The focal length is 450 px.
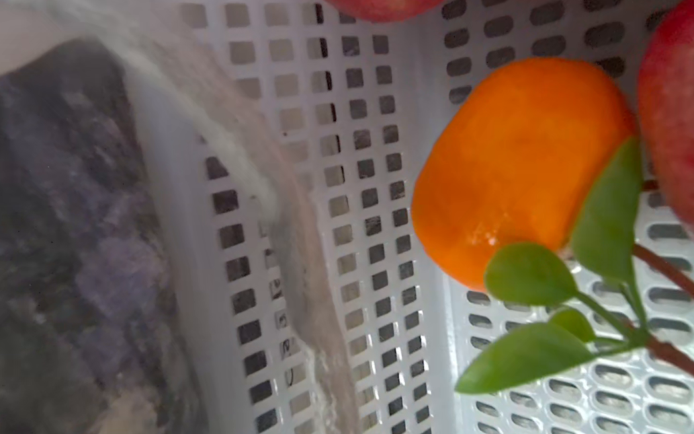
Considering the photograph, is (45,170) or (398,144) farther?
(398,144)

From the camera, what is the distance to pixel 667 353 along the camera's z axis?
104 millimetres

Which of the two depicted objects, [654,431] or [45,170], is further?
[654,431]

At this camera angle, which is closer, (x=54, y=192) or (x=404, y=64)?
(x=54, y=192)

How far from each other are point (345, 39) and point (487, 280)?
0.100m

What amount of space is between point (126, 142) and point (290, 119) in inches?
2.10

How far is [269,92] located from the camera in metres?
0.149

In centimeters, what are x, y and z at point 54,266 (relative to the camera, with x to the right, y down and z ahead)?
(-7.0, 1.1, 10.5)

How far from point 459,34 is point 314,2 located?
2.20 inches

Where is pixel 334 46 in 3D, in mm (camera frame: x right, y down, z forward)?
(-5, -56, 161)

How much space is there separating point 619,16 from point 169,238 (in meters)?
0.145

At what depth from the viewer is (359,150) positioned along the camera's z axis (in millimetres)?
172

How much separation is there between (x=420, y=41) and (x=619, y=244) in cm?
10.7

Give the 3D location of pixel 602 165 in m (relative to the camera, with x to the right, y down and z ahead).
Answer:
(0.056, -0.011, 0.103)

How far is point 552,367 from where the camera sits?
111 millimetres

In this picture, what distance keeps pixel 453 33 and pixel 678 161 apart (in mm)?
102

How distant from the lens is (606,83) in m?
0.108

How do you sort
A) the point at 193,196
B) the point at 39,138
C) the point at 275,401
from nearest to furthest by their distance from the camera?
the point at 39,138 < the point at 193,196 < the point at 275,401

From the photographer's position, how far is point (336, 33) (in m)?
0.161

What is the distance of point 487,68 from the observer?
16.5 centimetres

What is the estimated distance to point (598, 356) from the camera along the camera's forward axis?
109 millimetres

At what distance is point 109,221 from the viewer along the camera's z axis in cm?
11.5

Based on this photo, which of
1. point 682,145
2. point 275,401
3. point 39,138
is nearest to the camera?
point 682,145
